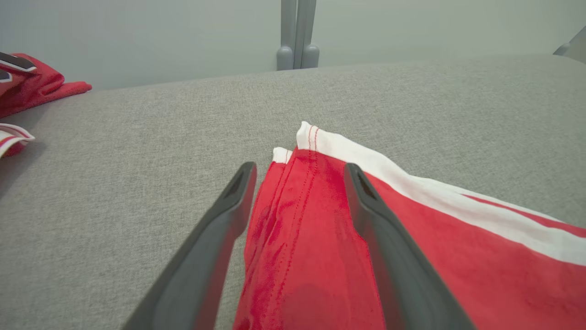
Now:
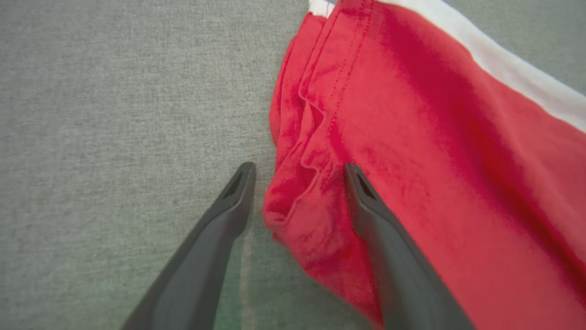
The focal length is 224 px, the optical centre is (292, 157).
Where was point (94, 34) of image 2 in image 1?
[116, 195]
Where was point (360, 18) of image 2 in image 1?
[310, 162]
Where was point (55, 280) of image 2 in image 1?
out of view
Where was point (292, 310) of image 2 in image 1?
out of view
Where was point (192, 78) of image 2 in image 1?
[186, 226]
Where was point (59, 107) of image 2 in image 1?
[88, 261]
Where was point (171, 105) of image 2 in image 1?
[170, 251]
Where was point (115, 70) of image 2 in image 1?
[130, 225]
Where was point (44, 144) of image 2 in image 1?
[76, 293]
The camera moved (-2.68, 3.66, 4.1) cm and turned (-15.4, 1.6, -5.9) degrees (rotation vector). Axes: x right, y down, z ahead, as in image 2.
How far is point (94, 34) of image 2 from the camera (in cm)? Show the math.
Match in image 1: (116, 195)
Lens distortion: too large to triangulate
Estimated depth: about 11.2 cm
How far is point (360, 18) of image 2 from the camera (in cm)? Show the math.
Match in image 1: (310, 162)
Lens distortion: small
Without the rotation = (310, 162) rotated by (15.4, -1.6, 5.9) degrees = (307, 102)
Disparity in y = 102 - 18 = 84 px
Pixels from centre = 102 - 157 = -55 px
Depth = (focal length * move down - pixels from centre * move ahead) / disparity = (224 * 3.66 - (-55) * 4.1) / 84 = (819.84 - (-225.5)) / 84 = 1045.34 / 84 = 12.4 cm
